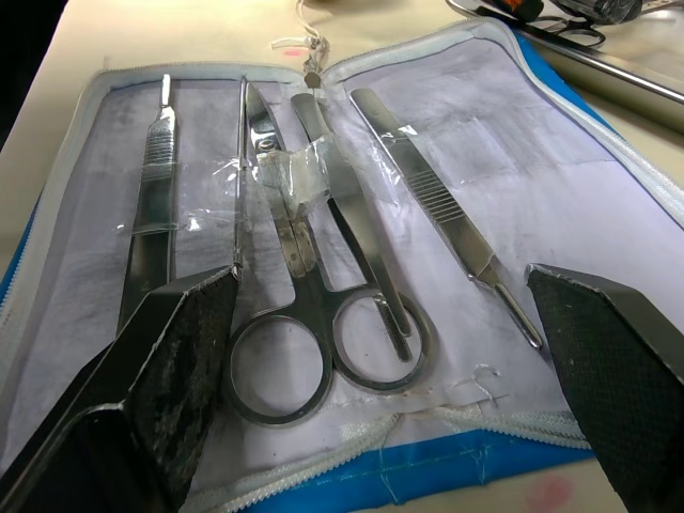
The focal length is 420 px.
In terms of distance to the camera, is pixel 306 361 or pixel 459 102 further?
pixel 459 102

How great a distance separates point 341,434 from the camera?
0.082m

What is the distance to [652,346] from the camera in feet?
0.199

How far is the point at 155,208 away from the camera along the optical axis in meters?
0.120

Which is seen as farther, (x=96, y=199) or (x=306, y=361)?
(x=96, y=199)

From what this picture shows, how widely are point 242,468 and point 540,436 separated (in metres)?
0.058

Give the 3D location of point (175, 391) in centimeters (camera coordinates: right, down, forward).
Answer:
(-2.7, 2.2, 6.7)

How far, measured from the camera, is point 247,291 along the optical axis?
105 mm

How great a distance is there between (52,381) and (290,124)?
10.8 centimetres

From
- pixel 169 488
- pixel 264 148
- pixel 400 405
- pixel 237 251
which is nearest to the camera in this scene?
pixel 169 488

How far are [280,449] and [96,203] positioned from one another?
0.296ft

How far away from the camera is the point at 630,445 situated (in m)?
0.066

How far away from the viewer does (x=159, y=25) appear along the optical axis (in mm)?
231

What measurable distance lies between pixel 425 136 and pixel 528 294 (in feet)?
0.223

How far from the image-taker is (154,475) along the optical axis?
6.0 cm

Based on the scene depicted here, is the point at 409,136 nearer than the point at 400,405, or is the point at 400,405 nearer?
the point at 400,405

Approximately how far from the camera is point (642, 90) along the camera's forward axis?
16.0cm

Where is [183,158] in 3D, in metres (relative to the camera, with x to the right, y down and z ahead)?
(-0.052, -0.031, 0.136)

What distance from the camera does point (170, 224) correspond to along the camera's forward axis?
115 millimetres

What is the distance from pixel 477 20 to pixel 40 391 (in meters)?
0.221

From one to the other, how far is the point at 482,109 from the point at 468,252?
7.3cm

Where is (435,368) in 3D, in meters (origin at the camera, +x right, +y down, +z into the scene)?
(0.020, 0.025, 0.091)

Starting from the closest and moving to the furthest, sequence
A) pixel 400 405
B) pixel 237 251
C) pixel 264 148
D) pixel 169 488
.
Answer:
pixel 169 488 → pixel 400 405 → pixel 237 251 → pixel 264 148
